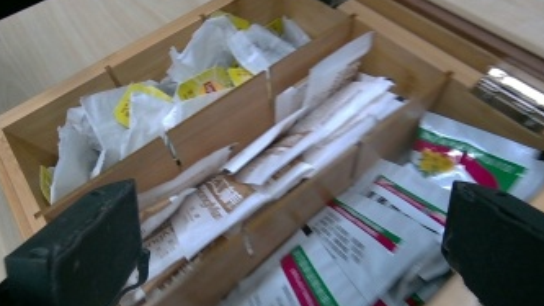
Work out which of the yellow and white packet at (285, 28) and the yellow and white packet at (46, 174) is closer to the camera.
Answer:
yellow and white packet at (46, 174)
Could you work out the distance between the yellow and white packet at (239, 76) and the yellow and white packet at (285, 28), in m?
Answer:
0.069
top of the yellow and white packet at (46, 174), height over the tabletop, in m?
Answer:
0.070
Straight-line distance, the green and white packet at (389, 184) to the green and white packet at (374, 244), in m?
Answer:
0.045
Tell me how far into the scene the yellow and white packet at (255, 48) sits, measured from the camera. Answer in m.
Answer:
0.244
